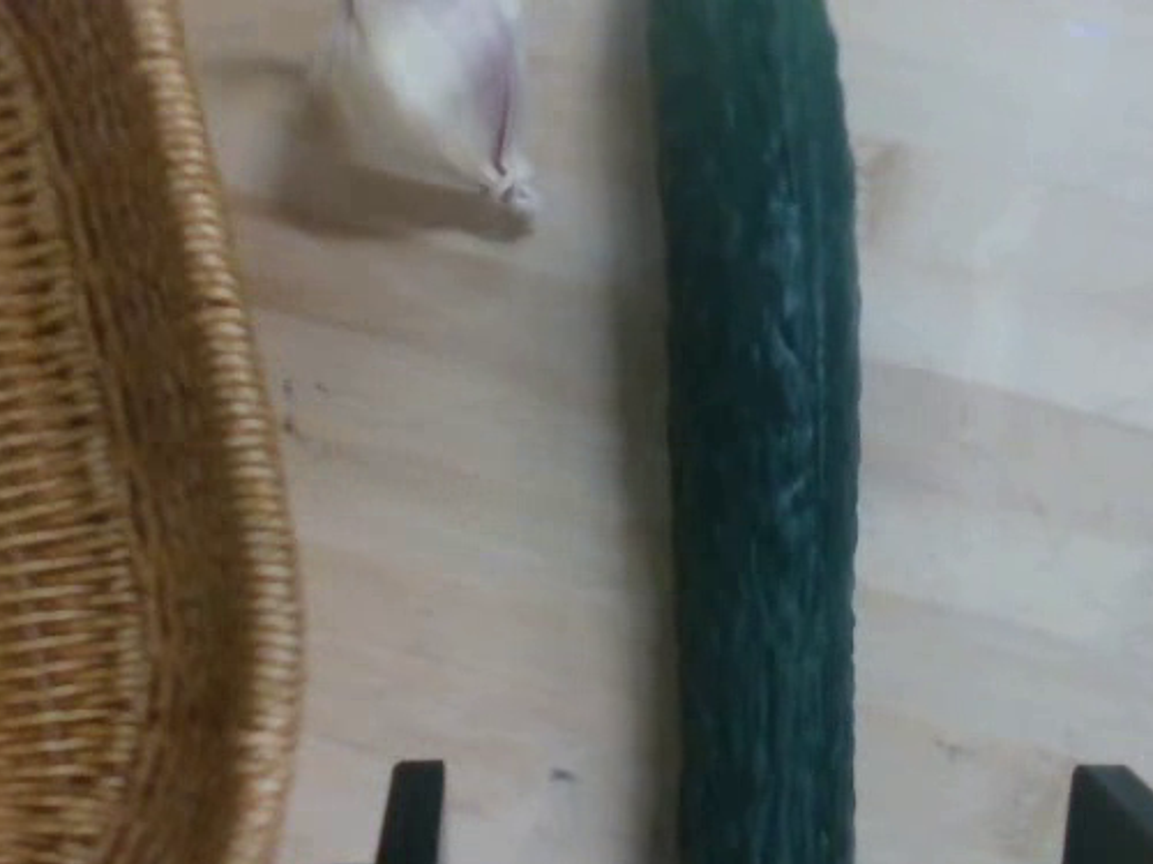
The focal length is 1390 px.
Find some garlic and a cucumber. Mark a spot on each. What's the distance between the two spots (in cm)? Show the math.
Garlic: pixel (420, 79), depth ≈ 27.7 cm
Cucumber: pixel (750, 102), depth ≈ 28.0 cm
Gap across the image ≈ 6.6 cm
Depth gap = 28.0 - 27.7 = 0.3 cm
Distance = √(gap across the image² + depth gap²) = √(6.6² + 0.3²) = 6.6 cm
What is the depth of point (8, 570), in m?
0.30
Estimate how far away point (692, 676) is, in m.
0.28
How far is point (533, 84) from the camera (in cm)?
31.6
